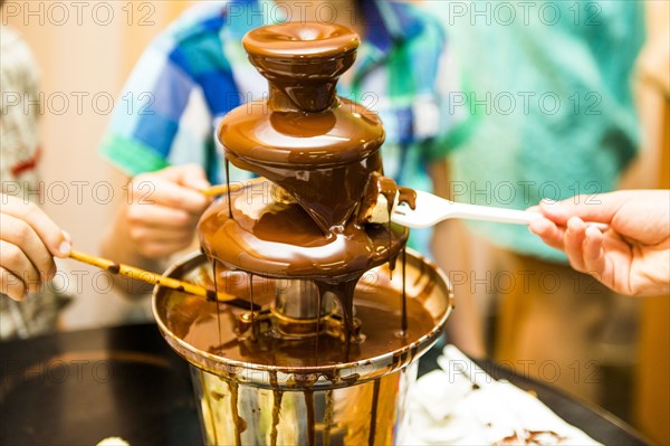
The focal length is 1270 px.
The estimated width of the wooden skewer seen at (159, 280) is 0.006 meters.
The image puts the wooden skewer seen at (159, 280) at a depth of 0.826 meters.
